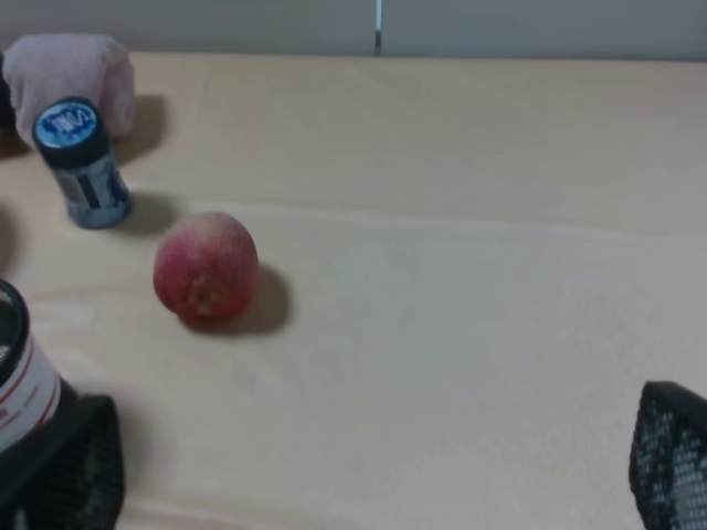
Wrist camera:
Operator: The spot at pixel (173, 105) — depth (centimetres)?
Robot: 62.1
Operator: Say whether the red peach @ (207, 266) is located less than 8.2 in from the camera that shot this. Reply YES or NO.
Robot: NO
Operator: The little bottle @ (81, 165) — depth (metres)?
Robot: 0.465
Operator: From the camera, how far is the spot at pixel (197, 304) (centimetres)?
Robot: 42.8
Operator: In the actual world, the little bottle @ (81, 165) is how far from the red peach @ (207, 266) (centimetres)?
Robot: 13.1
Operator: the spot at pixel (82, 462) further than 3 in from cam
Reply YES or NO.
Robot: YES
